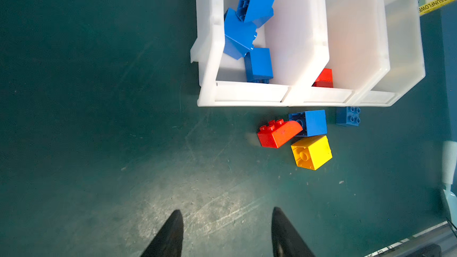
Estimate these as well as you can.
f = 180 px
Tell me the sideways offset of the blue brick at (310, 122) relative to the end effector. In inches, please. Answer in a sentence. The arm's lateral step to align the jaws with the blue brick at (310, 122) is 4.5 inches right.
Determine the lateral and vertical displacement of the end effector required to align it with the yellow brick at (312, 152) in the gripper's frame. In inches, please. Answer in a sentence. To line the gripper up with the yellow brick at (312, 152) in its own frame, it should move 4.6 inches right and 2.7 inches down.
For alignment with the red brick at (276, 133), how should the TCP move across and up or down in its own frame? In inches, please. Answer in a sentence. To line the gripper up with the red brick at (276, 133) in its own frame, it should move 2.4 inches right and 1.3 inches down.
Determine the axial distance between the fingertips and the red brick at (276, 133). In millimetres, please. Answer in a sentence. The forward offset of the red brick at (276, 133) from the gripper's fingertips along the tool axis is 116 millimetres.
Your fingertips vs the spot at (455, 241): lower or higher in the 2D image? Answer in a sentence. The fingertips are higher in the 2D image.
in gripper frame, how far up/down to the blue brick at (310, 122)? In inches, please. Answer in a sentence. The gripper's vertical error to the blue brick at (310, 122), expressed in its own frame, is 1.4 inches down.
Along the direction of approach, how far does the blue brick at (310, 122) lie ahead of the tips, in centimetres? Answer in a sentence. For the fingertips to be even with the blue brick at (310, 122), the arm must advance 14.1 centimetres.
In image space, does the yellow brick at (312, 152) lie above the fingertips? Yes.
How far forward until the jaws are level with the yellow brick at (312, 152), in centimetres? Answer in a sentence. Ignoring sideways offset, the yellow brick at (312, 152) is ahead of the fingertips along the gripper's pointing direction by 12.4 centimetres.
